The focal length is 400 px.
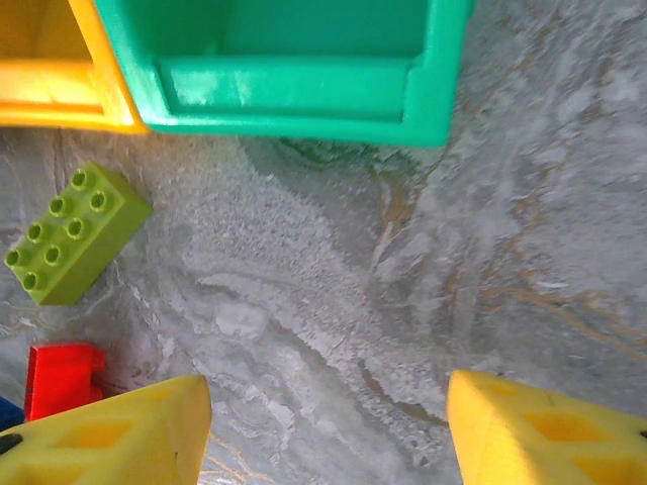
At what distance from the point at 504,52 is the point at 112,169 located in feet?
0.633

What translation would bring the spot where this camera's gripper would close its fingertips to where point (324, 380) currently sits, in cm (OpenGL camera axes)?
(-0.1, -2.0, -6.5)

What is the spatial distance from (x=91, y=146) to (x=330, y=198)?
13.6cm

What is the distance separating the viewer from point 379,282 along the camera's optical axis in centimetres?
16.0

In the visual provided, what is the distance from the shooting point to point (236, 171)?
0.603ft

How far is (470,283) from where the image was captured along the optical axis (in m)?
0.151

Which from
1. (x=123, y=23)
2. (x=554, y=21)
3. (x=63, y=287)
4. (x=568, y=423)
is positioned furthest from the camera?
(x=63, y=287)

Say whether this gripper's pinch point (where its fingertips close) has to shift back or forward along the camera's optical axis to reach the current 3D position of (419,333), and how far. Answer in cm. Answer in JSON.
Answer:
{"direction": "forward", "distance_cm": 5.9}

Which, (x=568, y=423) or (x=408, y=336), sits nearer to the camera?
(x=568, y=423)

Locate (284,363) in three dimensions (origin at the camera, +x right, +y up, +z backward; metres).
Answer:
(-0.017, -0.050, -0.164)

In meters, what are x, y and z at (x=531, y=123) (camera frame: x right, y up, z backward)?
(0.081, 0.047, -0.154)

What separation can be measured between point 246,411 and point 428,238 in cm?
10.4

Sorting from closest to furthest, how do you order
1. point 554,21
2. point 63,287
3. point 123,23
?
point 123,23
point 554,21
point 63,287

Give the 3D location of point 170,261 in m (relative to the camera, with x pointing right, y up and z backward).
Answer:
(-0.073, -0.009, -0.185)

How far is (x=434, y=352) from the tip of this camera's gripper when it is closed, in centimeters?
7.0

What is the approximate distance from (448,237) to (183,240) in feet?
0.390

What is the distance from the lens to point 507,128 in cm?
15.6

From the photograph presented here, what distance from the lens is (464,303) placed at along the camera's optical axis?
0.150 meters

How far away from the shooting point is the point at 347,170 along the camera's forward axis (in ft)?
0.559

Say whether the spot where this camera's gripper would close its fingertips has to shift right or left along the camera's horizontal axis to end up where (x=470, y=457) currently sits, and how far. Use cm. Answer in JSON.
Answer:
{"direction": "right", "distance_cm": 2.9}

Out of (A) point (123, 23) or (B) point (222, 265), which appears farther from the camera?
(B) point (222, 265)

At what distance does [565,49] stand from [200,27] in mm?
150

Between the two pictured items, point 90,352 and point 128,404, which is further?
point 90,352

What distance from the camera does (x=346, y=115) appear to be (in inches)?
5.35

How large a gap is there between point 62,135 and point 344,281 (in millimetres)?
178

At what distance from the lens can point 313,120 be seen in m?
0.139

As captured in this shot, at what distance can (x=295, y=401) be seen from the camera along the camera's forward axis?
0.525 ft
